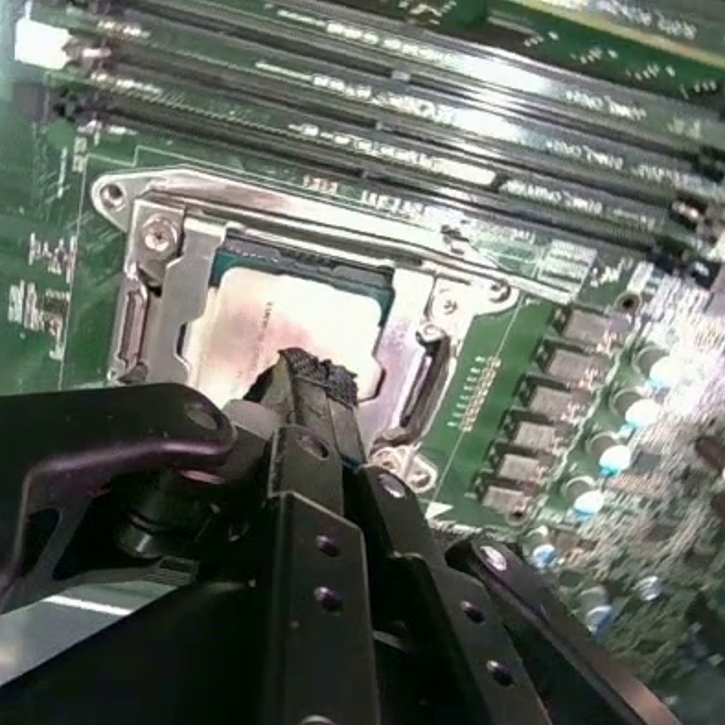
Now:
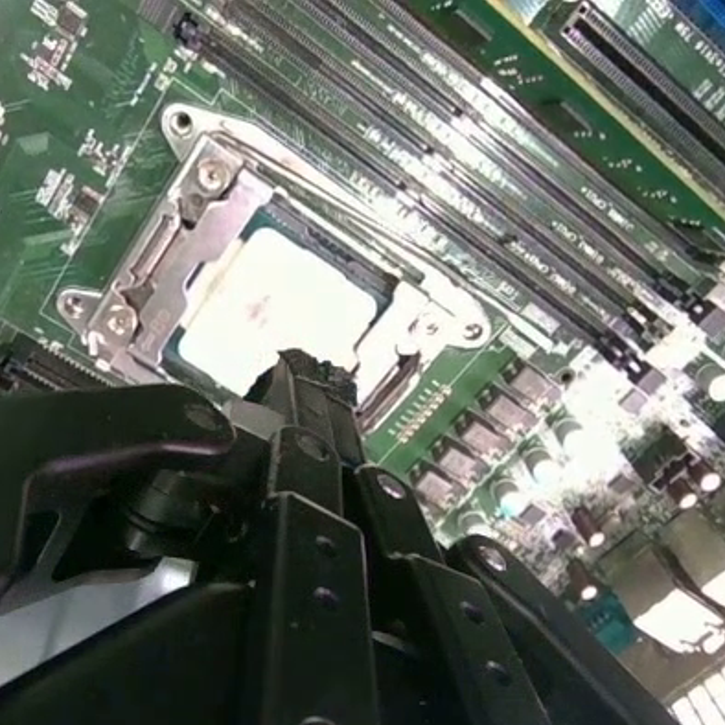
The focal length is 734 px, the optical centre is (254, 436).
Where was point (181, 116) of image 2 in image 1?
[110, 189]
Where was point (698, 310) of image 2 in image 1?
out of view
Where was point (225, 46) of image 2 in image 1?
[121, 105]
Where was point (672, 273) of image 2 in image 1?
[712, 147]
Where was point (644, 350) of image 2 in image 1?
[711, 244]
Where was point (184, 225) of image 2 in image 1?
[153, 293]
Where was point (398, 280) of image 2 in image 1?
[393, 269]
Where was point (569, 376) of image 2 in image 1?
[631, 301]
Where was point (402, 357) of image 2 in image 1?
[428, 346]
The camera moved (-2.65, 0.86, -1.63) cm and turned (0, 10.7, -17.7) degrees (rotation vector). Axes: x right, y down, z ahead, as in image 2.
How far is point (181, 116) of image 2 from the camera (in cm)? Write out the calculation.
In image 1: (110, 189)
Lens distortion: small
With the camera's turn undone = (110, 189) rotated by (0, -10.7, 17.7) degrees = (51, 123)
Parallax in x = 51 - 181 = -130 px
Pixels from centre = 51 - 254 = -203 px
Depth = (focal length * move right - pixels from centre * move ahead) / parallax = (734 * (-2.65) - (-203) * (-1.63)) / (-130) = (-1945.1 - 330.89) / (-130) = -2275.99 / (-130) = 17.5 cm
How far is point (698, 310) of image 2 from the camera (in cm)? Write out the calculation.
In image 1: out of view, so can't triangulate
Estimated depth ~ 18.0 cm
